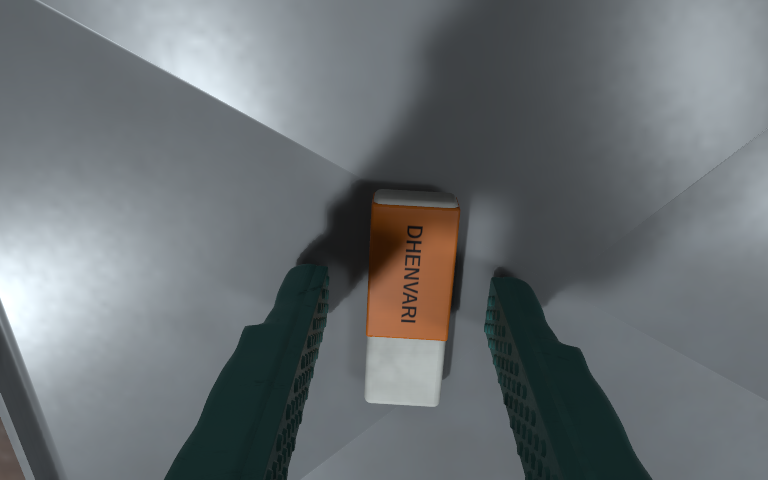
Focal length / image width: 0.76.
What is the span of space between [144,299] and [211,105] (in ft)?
0.202

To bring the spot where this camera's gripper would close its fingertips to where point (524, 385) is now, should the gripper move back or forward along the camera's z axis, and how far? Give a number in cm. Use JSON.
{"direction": "back", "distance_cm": 5.0}

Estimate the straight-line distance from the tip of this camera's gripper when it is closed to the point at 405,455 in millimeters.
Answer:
57

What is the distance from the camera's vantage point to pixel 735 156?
15.3cm

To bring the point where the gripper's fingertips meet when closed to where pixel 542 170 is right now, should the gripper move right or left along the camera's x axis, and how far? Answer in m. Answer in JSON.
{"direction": "right", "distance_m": 0.035}

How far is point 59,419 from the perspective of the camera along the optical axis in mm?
188

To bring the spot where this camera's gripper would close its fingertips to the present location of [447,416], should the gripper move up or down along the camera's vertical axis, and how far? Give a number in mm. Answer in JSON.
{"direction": "down", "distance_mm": 39}

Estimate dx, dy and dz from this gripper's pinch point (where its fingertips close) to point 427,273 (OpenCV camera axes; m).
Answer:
(0.005, -0.008, -0.014)

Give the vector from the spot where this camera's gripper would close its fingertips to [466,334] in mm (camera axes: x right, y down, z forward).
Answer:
(18, 11, 6)

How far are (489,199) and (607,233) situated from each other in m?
0.034

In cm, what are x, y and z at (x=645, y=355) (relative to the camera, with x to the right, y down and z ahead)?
(7.8, 3.4, 17.3)

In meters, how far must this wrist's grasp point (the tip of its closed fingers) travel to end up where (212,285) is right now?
0.057

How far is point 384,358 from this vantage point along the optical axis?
0.163 metres

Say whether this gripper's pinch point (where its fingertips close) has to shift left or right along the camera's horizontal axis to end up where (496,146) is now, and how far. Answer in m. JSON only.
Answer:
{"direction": "right", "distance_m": 0.023}

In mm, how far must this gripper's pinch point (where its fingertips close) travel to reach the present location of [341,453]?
60

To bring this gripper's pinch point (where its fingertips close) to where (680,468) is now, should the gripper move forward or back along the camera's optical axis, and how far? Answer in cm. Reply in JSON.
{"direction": "forward", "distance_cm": 2.0}

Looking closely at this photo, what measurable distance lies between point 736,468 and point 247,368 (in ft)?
0.539

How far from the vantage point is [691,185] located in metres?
0.156

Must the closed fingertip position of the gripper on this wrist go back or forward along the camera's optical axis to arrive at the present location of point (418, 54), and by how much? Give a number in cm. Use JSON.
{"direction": "back", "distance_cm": 2.1}

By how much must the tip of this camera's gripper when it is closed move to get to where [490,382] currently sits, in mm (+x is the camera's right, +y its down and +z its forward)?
(26, 27, 11)
